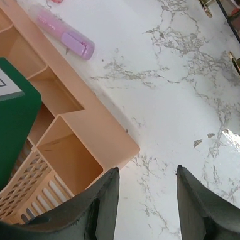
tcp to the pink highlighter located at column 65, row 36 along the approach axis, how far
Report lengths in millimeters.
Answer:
241 mm
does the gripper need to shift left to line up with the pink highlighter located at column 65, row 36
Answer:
Yes
